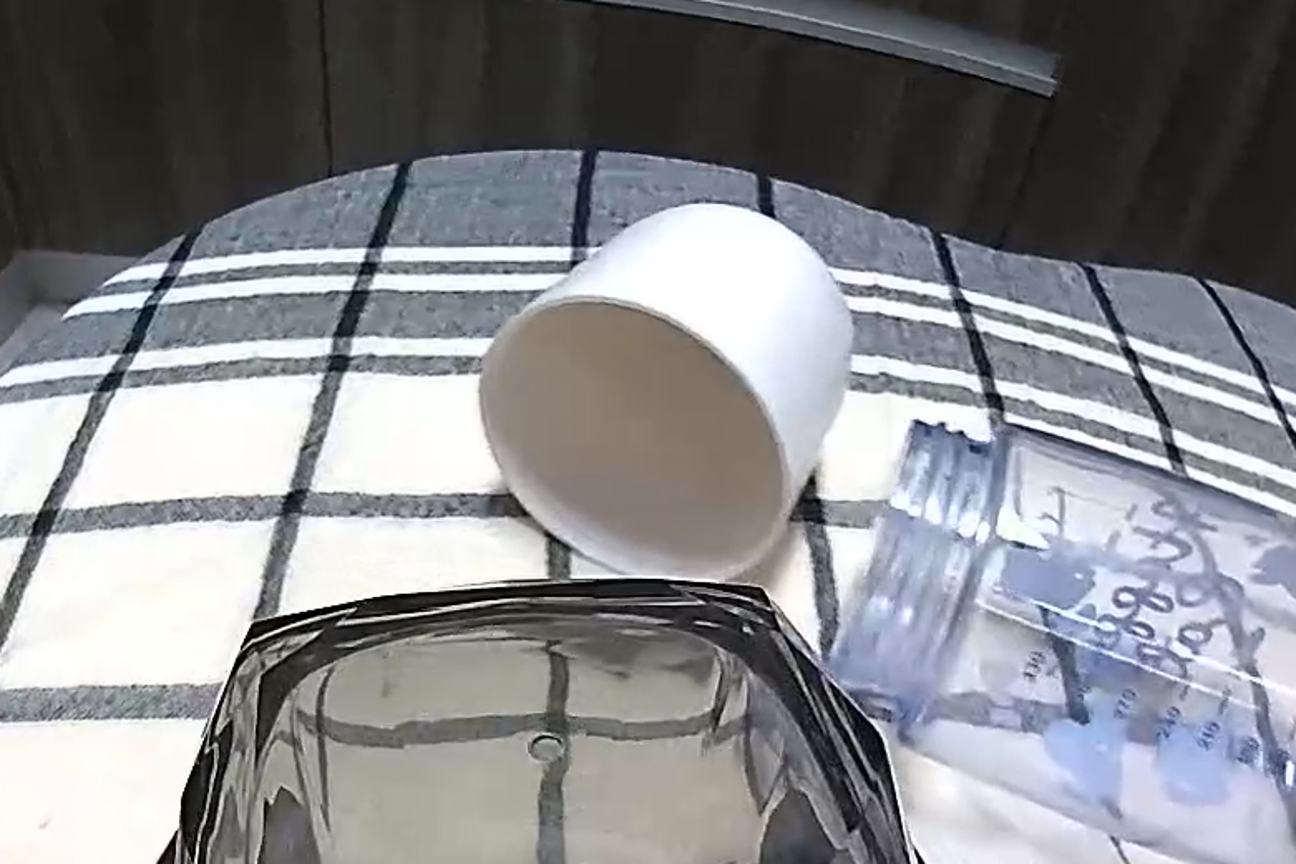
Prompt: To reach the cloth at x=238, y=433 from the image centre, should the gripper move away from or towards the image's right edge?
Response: Away from

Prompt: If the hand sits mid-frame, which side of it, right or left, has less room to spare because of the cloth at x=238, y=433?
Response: Left

